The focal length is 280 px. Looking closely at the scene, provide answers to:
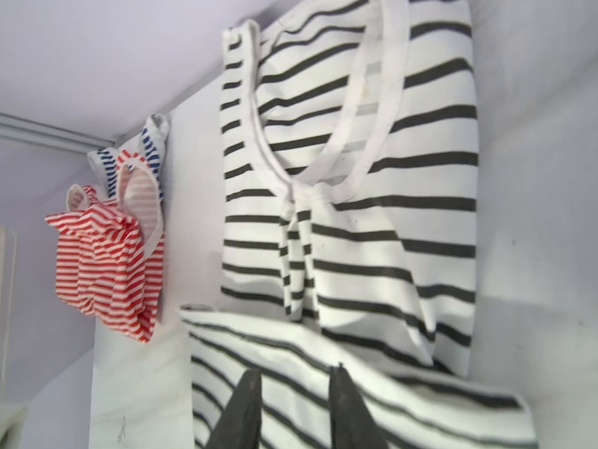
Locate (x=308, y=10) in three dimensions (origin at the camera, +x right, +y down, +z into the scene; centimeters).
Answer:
(0.7, -14.8, 20.9)

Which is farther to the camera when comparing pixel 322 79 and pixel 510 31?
pixel 322 79

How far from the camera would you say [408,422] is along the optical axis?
0.134 m

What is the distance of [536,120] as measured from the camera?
119mm

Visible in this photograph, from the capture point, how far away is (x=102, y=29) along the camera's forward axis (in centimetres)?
28.0

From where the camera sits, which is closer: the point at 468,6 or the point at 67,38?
the point at 468,6

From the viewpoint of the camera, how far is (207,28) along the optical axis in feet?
0.911

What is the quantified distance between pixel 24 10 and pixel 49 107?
22.6 centimetres

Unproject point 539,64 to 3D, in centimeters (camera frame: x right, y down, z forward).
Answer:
(10.0, -6.2, 11.9)

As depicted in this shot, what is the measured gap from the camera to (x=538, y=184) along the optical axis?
117mm

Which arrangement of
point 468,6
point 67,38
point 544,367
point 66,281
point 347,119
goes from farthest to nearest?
point 66,281 → point 67,38 → point 347,119 → point 468,6 → point 544,367

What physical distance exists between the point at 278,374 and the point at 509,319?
5.44 inches

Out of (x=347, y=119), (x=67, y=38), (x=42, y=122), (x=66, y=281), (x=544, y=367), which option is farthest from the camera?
(x=42, y=122)

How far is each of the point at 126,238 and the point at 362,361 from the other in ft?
0.923

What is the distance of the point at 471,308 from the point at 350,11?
178mm

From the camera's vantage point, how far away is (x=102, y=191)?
18.71 inches

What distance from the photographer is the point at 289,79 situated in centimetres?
21.6

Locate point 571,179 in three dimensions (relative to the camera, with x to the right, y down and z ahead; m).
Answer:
(0.105, -0.016, 0.111)

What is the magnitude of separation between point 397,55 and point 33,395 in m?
0.705

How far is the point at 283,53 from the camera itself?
221 millimetres

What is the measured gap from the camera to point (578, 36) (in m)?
0.112

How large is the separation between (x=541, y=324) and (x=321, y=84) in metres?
0.171

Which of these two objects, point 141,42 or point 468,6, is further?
point 141,42
